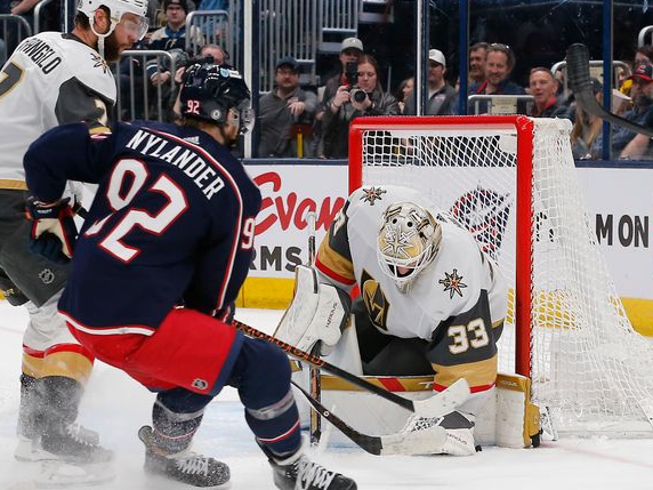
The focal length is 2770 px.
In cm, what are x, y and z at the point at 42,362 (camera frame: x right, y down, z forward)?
(-70, 29, 683)

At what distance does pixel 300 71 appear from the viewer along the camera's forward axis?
16.2 m

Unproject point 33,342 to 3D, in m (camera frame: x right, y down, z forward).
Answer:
(-0.73, 0.24, 6.91)

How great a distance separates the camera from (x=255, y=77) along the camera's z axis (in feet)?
46.7

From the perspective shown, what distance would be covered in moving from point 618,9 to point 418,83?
2689 millimetres

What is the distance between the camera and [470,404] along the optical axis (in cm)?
713

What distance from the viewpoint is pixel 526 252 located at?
7.51m

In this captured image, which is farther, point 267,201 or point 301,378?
point 267,201

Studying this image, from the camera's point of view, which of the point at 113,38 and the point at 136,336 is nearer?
the point at 136,336

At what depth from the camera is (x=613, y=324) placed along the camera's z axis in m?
8.15

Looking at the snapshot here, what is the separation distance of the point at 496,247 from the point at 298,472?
2.93m

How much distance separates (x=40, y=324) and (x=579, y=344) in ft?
6.07

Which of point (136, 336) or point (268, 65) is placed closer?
point (136, 336)

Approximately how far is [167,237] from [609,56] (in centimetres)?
749

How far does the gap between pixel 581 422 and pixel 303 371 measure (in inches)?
33.0

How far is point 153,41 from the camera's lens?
16.2m

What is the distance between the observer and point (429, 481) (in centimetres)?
650

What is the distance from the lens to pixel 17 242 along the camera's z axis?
22.1ft

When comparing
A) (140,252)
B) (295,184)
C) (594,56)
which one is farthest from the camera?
(594,56)

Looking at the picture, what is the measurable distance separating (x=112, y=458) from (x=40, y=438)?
0.63ft

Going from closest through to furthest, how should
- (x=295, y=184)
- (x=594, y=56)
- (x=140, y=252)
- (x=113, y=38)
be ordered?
(x=140, y=252) → (x=113, y=38) → (x=295, y=184) → (x=594, y=56)

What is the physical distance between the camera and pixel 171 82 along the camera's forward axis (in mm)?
15388

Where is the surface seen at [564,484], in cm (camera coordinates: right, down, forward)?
(56, 56, 649)
